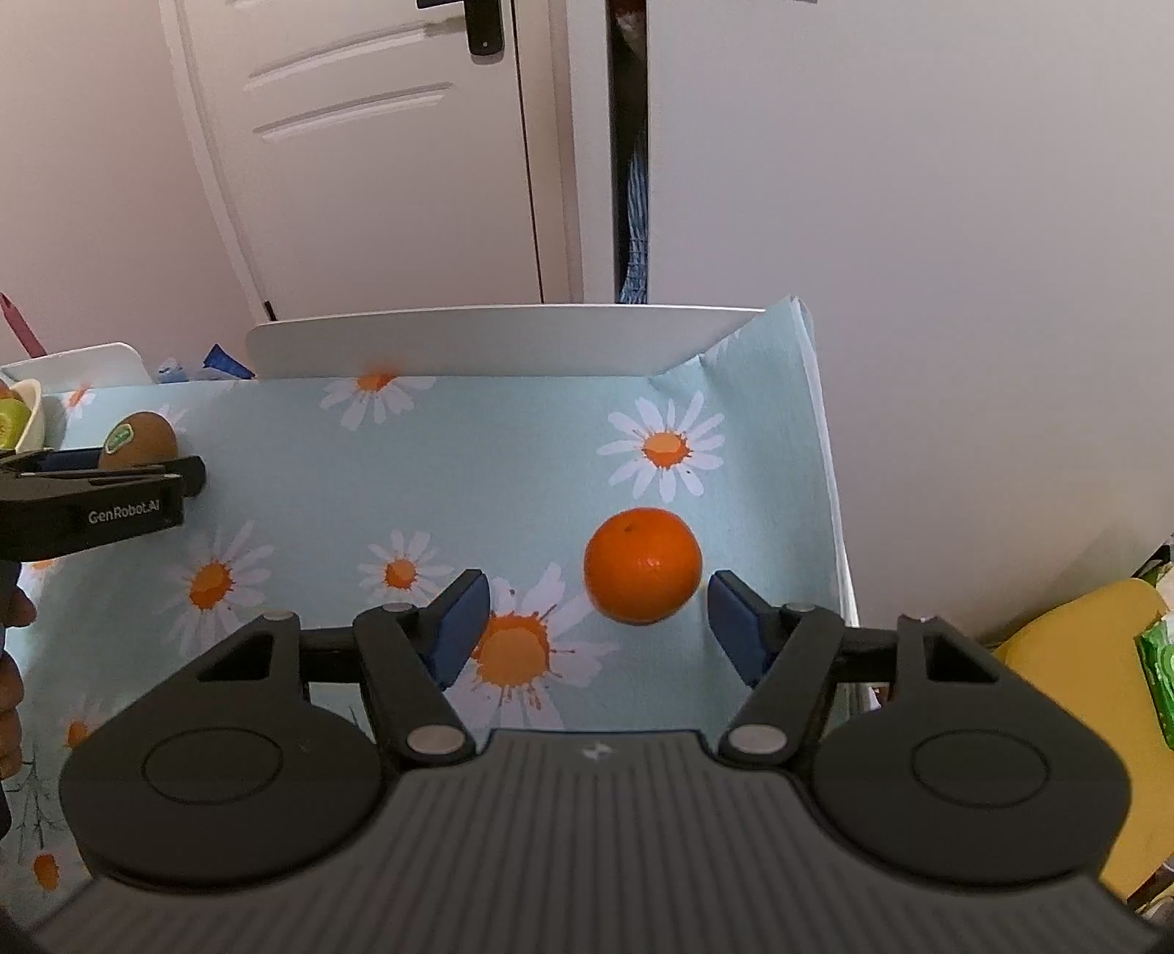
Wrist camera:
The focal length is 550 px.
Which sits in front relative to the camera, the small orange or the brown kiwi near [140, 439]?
The small orange.
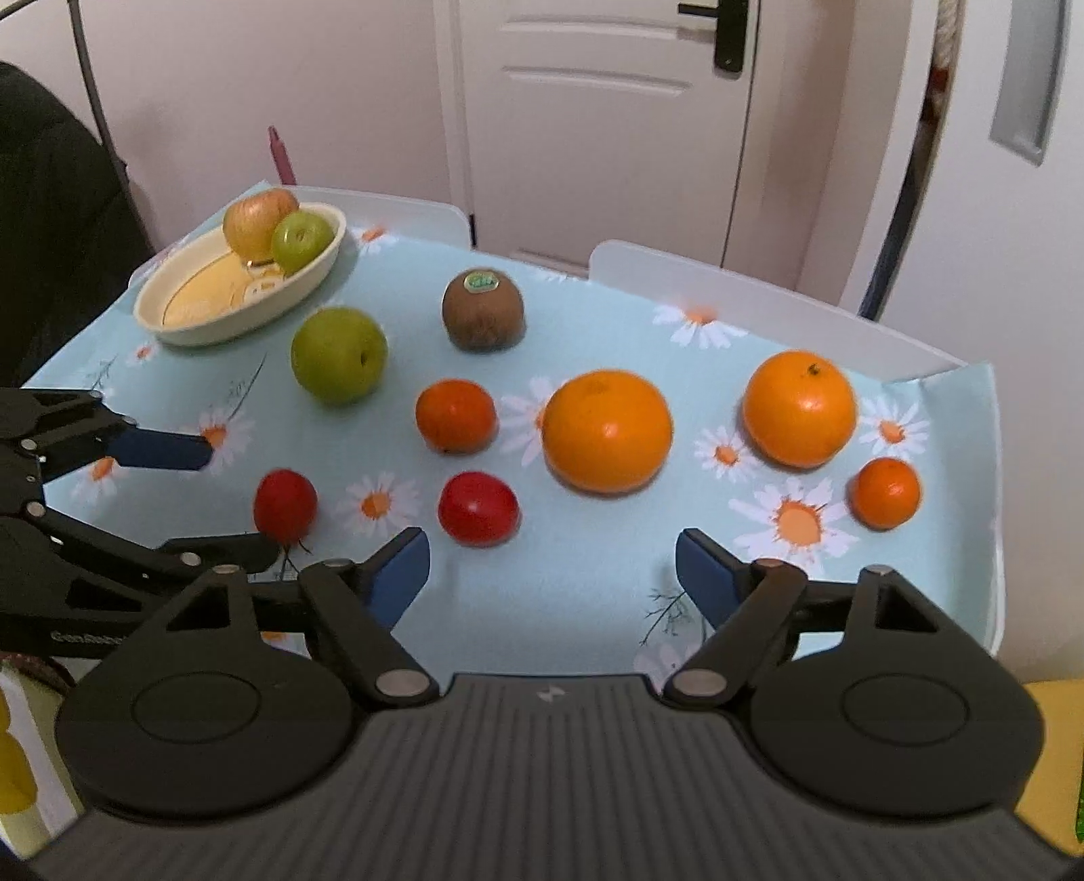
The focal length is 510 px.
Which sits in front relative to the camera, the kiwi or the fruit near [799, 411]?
The fruit.
